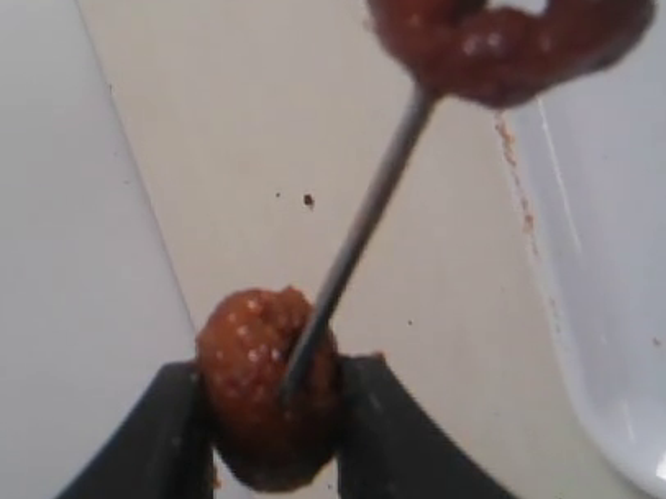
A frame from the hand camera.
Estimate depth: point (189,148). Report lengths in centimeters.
34.9 cm

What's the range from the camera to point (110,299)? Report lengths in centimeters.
36.7 cm

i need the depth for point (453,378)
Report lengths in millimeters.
288 mm

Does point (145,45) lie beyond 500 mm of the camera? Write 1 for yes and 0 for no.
0

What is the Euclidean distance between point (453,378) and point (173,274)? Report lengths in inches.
6.4 in

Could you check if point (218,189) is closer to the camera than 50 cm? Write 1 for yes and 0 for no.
1

